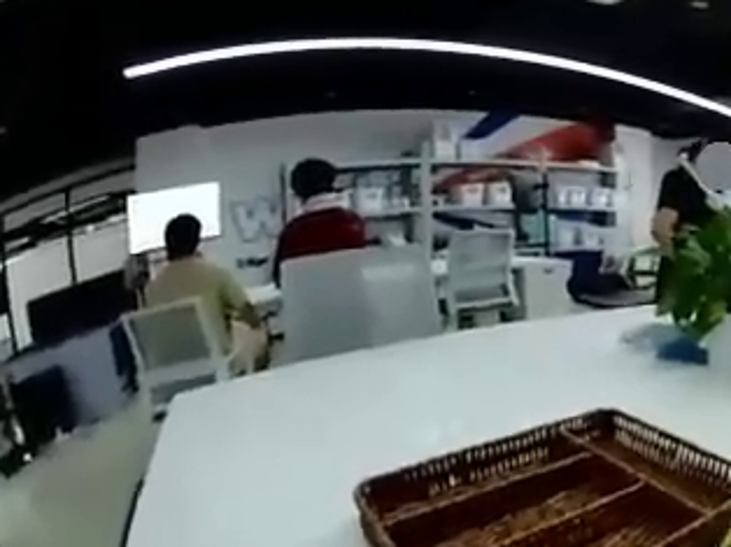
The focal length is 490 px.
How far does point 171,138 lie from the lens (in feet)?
16.646

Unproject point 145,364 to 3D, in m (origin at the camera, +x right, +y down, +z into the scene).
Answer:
(-1.086, 0.337, 2.198)

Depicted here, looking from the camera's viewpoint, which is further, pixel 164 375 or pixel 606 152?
pixel 606 152

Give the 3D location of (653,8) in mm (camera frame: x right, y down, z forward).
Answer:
(1752, -2108, 2793)

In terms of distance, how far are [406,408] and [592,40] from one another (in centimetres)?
400.4

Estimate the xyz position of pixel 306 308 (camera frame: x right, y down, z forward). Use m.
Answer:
(-0.166, 0.089, 1.373)

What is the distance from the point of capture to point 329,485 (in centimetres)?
57.2

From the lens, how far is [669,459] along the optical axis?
0.446 meters

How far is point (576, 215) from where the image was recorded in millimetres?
5325

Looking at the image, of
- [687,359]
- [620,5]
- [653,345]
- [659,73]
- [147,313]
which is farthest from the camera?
[659,73]

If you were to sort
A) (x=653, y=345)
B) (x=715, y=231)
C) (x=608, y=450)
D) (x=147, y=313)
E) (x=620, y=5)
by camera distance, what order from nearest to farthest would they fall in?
(x=608, y=450)
(x=715, y=231)
(x=653, y=345)
(x=147, y=313)
(x=620, y=5)

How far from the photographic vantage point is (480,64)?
4.743 meters

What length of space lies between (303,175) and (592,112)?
435.8 cm

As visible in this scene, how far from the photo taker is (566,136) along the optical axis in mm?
5491

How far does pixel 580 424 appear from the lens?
543 mm

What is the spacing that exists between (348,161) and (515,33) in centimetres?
231.5

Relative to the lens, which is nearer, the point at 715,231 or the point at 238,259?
the point at 715,231

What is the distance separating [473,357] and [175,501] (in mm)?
700

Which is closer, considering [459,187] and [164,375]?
[164,375]

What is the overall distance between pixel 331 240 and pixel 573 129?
14.322ft

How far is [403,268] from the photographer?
1.428 metres

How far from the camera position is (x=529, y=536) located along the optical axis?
342 mm

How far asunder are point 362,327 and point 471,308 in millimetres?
1927
